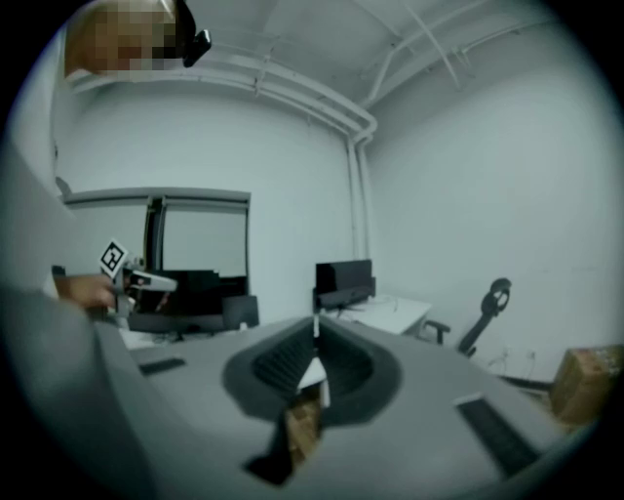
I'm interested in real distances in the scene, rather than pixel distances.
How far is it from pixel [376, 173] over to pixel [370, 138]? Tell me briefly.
distance from pixel [376, 173] to pixel [370, 138] is roughly 0.49 metres
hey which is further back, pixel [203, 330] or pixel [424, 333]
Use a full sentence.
Looking at pixel [203, 330] and pixel [424, 333], the one further back is pixel [424, 333].
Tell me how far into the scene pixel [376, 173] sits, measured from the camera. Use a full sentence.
The estimated depth of pixel [376, 173] from the camera is 1.80 metres.
